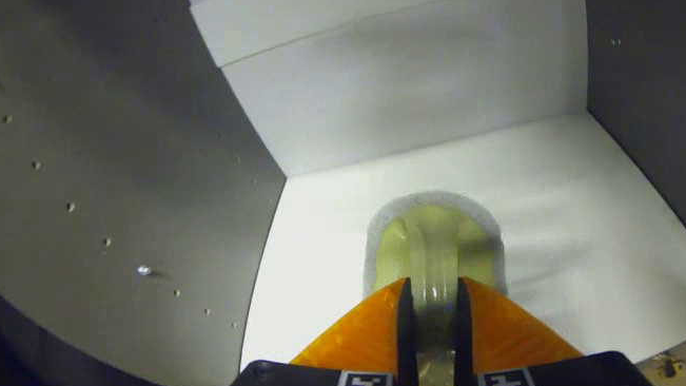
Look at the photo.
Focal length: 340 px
1. the depth at the cabinet floor located at (595,208)?
0.207 metres.
2. Which is the closer of the two, the surface at (364,77) or the surface at (627,287)?
The surface at (627,287).
3. From the camera, how far is the back wall located at (405,82)?
0.289 metres.
4. i need the depth for the surface at (414,163)
0.332 metres.
5. Please determine whether the surface at (327,285) is closer to the camera than the surface at (231,112).
Yes.
